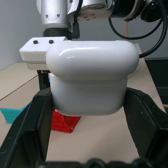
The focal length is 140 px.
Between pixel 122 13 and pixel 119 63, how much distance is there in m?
0.235

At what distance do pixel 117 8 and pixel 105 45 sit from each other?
0.704 feet

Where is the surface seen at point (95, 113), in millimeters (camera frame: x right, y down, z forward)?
(8, 19, 92)

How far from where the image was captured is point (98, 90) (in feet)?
0.281

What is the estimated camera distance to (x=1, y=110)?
24.1 cm

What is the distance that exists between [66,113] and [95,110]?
0.019 m

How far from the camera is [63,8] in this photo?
202 mm

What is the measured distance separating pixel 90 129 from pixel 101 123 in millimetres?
19

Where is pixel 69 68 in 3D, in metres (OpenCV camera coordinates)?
(-0.008, -0.008, 0.072)

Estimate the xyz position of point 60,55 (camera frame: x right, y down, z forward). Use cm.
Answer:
(-1.2, -1.5, 7.1)

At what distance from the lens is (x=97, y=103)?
8.9 centimetres

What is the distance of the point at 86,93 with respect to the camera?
0.086 metres

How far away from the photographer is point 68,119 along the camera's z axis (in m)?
0.201

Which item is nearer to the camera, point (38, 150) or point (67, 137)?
point (38, 150)

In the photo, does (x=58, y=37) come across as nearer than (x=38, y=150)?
No

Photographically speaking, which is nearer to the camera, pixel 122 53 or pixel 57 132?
pixel 122 53

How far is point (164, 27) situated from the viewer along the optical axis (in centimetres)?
20.9

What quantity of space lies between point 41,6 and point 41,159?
214mm

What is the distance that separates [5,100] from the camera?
0.358 metres

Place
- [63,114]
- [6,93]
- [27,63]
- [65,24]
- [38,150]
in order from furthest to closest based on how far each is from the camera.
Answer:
1. [6,93]
2. [65,24]
3. [27,63]
4. [63,114]
5. [38,150]

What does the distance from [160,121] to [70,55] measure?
52mm

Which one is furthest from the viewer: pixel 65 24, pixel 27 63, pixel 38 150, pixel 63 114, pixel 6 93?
pixel 6 93

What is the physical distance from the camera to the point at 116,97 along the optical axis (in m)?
0.088
